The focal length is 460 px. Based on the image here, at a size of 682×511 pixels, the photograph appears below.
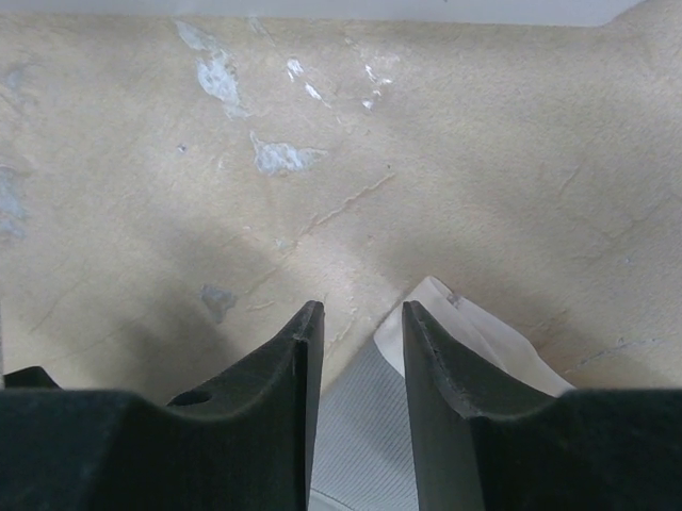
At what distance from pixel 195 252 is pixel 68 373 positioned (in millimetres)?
105

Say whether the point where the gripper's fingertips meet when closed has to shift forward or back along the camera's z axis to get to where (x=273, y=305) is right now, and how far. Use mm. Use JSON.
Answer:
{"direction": "forward", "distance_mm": 49}

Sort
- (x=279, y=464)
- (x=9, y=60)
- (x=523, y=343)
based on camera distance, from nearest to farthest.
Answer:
(x=279, y=464), (x=523, y=343), (x=9, y=60)

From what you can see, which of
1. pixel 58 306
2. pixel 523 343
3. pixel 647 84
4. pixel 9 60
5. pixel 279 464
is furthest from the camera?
pixel 58 306

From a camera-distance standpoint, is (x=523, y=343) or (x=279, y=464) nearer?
(x=279, y=464)

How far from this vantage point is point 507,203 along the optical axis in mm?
162

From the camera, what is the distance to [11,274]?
0.23 m

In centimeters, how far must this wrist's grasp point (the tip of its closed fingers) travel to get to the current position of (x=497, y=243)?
5.8

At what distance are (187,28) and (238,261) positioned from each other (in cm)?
9.0

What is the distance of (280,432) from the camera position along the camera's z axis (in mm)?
73

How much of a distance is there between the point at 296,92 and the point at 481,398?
0.440ft

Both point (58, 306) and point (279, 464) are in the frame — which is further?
point (58, 306)

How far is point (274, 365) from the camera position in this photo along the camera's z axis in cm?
9.1

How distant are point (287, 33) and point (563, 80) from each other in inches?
3.75

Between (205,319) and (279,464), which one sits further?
(205,319)

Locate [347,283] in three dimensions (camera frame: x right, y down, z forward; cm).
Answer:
(0.3, 1.1, 18.7)

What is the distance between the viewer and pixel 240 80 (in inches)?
6.86

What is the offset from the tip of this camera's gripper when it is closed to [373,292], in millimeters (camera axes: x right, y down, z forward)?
(6, -3, 36)

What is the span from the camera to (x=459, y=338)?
0.17 m

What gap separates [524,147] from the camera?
15.6cm

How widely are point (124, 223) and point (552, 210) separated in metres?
0.17

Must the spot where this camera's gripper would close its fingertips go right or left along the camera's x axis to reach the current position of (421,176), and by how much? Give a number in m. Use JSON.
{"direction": "right", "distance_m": 0.022}

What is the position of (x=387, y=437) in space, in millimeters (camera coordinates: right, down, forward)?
(21, 81, 203)

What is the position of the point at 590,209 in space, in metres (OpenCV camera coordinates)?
(0.087, -0.016, 0.156)

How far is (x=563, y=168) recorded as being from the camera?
0.507 ft

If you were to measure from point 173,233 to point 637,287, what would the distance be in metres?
0.18

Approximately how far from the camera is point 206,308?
0.21 meters
